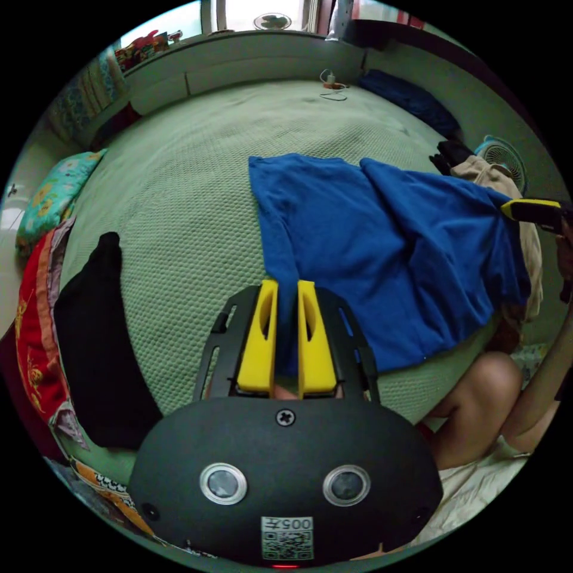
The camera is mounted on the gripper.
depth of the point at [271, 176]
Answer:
approx. 8.7 in
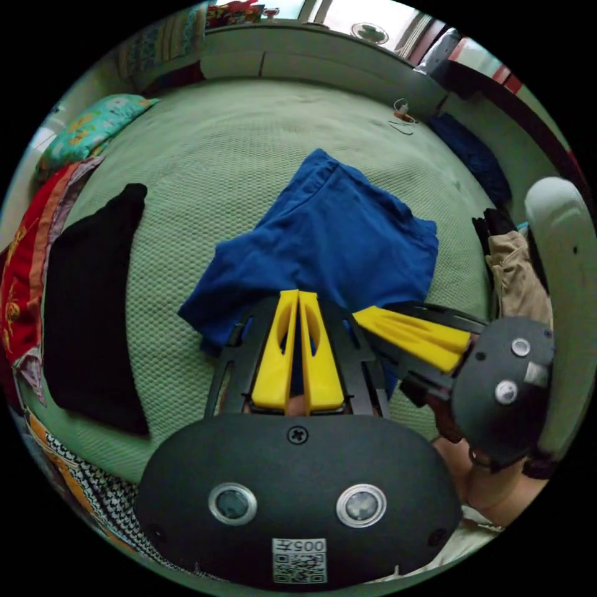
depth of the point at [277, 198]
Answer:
approx. 8.0 in
